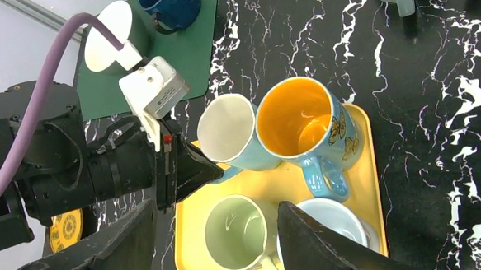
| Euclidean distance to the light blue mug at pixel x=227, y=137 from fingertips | 9 inches |
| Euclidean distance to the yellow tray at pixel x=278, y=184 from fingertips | 12 inches |
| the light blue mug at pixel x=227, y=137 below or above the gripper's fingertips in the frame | above |
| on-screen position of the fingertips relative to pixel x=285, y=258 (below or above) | above |
